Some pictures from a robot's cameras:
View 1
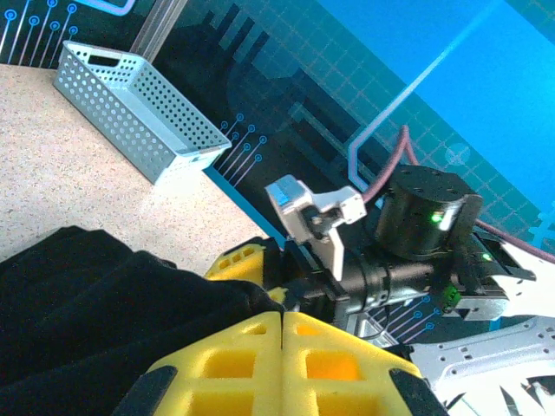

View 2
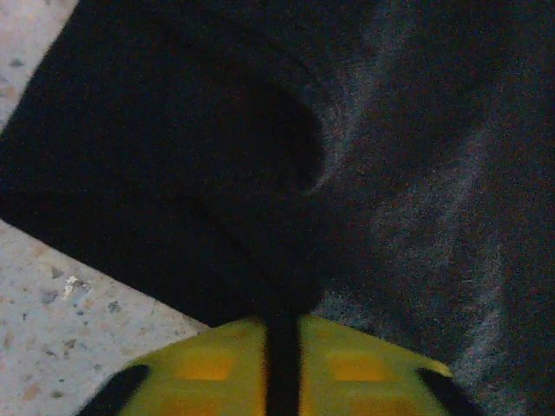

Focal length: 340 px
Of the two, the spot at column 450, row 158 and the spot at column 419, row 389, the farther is the spot at column 450, row 158.
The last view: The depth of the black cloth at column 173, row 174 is 84 millimetres.
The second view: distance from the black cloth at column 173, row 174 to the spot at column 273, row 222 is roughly 29 millimetres
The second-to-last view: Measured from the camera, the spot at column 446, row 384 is 401 millimetres away.
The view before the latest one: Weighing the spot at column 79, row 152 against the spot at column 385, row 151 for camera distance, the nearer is the spot at column 79, row 152.
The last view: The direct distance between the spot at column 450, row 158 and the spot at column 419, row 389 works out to 72 millimetres.
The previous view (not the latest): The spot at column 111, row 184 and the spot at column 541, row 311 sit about 580 millimetres from each other.
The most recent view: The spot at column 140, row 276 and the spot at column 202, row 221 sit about 21 millimetres from each other.
